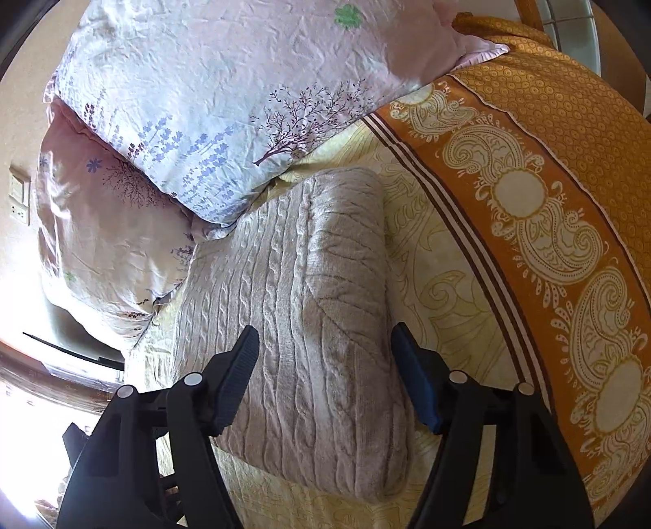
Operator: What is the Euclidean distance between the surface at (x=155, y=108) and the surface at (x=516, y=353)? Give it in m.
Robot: 0.336
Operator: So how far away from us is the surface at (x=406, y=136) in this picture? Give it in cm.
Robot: 19.4
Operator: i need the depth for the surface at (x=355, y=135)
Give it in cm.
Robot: 22.3
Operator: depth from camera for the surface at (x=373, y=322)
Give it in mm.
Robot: 108
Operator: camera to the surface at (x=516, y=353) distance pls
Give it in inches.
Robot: 3.9
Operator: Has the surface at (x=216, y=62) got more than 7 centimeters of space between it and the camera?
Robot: Yes
